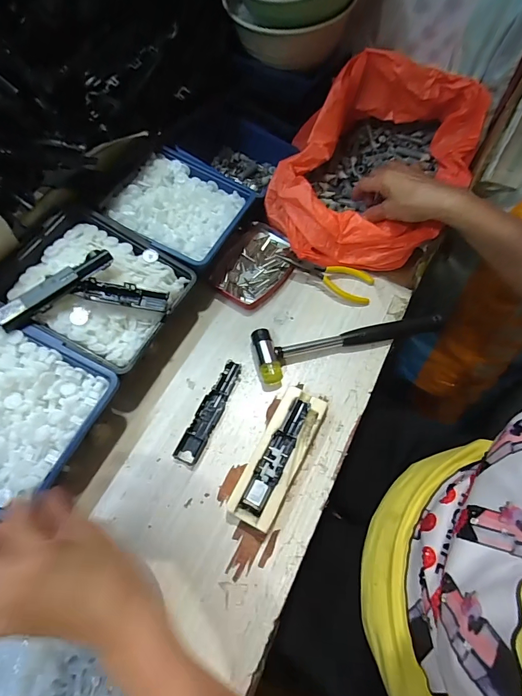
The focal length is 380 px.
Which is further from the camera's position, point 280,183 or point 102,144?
point 280,183

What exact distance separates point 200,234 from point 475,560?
1.363 feet

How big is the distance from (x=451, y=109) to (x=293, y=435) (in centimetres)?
45.0

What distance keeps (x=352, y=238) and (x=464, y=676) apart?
0.409m

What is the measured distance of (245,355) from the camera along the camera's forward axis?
1.455ft

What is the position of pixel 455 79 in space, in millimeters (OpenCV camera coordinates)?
(235, -323, 458)

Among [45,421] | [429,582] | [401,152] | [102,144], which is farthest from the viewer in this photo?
[401,152]

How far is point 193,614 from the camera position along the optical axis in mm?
324

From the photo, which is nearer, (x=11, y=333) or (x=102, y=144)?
(x=11, y=333)

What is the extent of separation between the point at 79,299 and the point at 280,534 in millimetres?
299

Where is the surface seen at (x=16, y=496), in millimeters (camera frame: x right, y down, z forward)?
(-198, 121, 312)

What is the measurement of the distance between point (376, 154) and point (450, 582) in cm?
51.6

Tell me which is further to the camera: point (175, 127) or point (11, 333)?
point (175, 127)

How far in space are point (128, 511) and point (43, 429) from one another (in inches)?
4.26

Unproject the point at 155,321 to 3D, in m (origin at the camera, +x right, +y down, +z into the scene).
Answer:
(-0.110, -0.028, 0.401)

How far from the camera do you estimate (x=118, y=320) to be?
0.394 metres

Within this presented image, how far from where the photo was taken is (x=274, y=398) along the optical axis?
419 mm

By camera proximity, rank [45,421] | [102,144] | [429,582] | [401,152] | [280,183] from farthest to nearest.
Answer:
[401,152], [280,183], [102,144], [45,421], [429,582]

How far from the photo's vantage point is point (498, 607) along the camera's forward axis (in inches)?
8.73

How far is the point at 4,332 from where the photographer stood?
357 mm

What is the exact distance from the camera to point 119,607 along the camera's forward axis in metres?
0.236

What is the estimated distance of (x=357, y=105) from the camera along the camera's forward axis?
0.497 m

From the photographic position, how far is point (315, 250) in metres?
0.486
